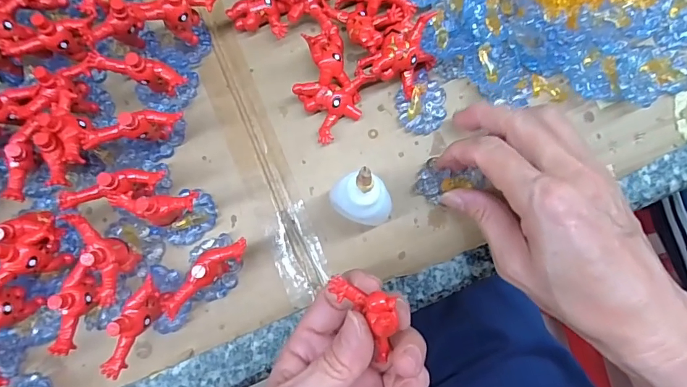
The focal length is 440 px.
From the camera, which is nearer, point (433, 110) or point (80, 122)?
point (80, 122)

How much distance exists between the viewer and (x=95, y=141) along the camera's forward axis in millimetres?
228

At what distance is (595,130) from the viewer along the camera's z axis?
10.79 inches

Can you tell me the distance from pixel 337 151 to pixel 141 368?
0.570ft

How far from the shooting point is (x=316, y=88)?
26.3cm

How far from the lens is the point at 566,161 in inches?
8.14

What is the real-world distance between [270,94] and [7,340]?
8.38 inches

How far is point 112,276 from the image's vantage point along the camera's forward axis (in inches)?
9.05

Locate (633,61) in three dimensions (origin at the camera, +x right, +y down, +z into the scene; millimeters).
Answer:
(174, -79, 262)

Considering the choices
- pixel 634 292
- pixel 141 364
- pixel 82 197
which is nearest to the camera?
pixel 634 292

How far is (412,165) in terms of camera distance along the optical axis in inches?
10.70

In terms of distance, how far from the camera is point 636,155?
0.272m

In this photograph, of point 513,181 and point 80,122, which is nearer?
point 513,181

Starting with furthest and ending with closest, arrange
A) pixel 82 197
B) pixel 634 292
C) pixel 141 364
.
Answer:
pixel 141 364 → pixel 82 197 → pixel 634 292

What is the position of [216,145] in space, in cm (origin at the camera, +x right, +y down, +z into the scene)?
(-8.0, -3.0, 27.4)

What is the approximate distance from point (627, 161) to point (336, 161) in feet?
0.593

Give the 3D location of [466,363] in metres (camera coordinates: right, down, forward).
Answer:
(0.107, 0.147, 0.378)

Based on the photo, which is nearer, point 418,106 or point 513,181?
point 513,181

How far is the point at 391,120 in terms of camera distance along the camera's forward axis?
0.277 meters

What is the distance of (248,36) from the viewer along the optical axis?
286mm

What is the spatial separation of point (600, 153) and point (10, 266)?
337mm

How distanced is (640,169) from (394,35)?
176 millimetres

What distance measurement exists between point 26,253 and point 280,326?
0.140 metres
